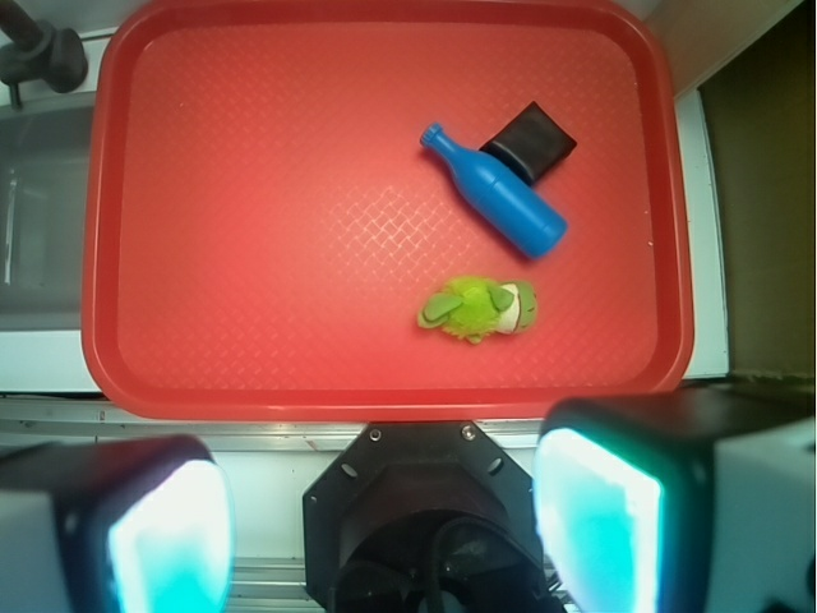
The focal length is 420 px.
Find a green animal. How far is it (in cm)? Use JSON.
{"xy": [478, 307], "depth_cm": 24.8}
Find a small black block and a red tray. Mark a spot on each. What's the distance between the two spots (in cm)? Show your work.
Small black block: pixel (534, 142), depth ≈ 26.8 cm
Red tray: pixel (255, 370), depth ≈ 28.1 cm
Offset in the image plane ≈ 23.6 cm
Depth offset = 28.1 − 26.8 = 1.3 cm
Straight-line distance = √(offset in the image plane² + depth offset²) = √(23.6² + 1.3²) = 23.6 cm
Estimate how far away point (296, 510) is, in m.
0.278
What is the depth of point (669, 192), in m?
0.282
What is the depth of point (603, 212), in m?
0.292
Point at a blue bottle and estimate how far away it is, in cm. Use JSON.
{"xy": [497, 193], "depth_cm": 26.2}
